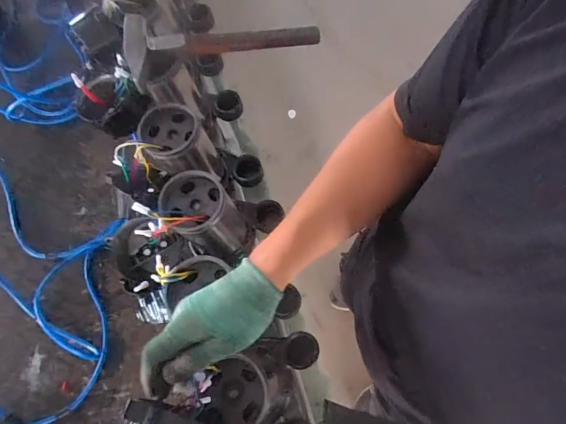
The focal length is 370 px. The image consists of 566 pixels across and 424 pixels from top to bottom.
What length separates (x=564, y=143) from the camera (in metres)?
0.183

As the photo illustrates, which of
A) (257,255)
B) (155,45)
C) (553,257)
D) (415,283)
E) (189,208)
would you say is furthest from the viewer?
(155,45)

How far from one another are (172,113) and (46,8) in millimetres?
662

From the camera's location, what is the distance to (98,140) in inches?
32.73

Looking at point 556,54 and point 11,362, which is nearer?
point 556,54

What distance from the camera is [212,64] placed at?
2.621 ft

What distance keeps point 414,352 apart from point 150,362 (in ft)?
0.817

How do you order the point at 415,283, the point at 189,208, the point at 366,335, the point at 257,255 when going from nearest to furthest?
1. the point at 415,283
2. the point at 257,255
3. the point at 366,335
4. the point at 189,208

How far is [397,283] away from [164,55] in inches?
20.39

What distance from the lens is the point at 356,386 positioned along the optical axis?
127.6 cm

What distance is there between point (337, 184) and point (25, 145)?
2.395 feet

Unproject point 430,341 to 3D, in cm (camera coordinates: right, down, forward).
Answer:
(13.0, 11.4, 31.7)

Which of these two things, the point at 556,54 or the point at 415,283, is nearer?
the point at 556,54

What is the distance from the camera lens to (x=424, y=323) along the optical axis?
32.3 cm

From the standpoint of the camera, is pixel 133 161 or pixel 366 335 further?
pixel 133 161

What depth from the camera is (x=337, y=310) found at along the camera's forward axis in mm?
1345

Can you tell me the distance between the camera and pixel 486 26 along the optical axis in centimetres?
25.4

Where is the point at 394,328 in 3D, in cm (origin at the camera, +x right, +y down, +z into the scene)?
(11.9, 12.4, 38.6)

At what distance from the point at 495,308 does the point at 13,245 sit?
842 millimetres

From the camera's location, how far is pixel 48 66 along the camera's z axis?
3.033 feet

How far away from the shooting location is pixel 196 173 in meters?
0.540

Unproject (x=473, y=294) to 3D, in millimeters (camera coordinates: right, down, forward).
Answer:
(135, 59, 255)

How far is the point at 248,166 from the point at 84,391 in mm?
464
